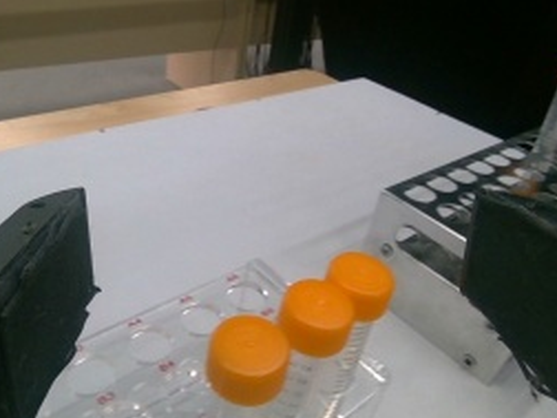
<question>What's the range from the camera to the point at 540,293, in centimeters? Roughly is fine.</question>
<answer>It's about 8 cm away.</answer>
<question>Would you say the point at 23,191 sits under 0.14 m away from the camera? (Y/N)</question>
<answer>N</answer>
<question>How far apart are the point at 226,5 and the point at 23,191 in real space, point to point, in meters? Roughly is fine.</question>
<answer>About 1.62 m, straight-line.</answer>
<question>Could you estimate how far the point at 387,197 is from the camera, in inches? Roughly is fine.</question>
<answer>12 in.</answer>
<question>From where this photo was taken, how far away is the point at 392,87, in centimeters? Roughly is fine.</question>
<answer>Somewhere near 143 cm.</answer>
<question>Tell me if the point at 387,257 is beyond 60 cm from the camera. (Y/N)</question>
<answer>N</answer>
